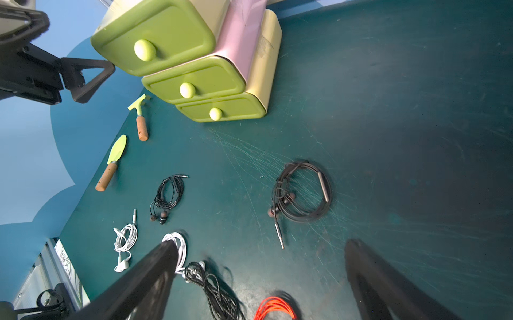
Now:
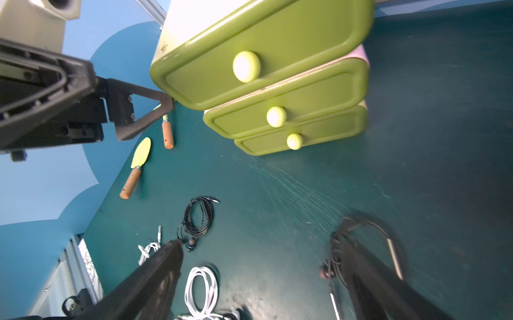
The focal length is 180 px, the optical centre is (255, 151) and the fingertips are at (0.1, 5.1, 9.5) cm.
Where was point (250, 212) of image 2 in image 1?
[215, 179]
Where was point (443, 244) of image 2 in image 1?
[357, 169]
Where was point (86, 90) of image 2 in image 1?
[44, 27]
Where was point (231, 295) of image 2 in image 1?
[198, 250]
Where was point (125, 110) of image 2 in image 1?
[77, 79]
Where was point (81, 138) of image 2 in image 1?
[43, 96]
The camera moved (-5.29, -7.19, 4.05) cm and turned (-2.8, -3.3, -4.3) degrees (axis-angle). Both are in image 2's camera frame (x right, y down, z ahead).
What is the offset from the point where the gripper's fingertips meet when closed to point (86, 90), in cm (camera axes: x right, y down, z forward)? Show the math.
Same point in image 1: (44, 27)
Lens distortion: small, but non-square pixels can throw off triangulation
Estimated depth ≈ 11.3 cm
Right of the camera ≈ -10.7 cm
Down from the camera ≈ -3.6 cm
From the fingertips = (right, down, depth) − fingertips = (-10.7, -3.6, 11.3) − (0.1, 5.1, 9.5) = (-10.8, -8.7, 1.8) cm
Between the fingers? no
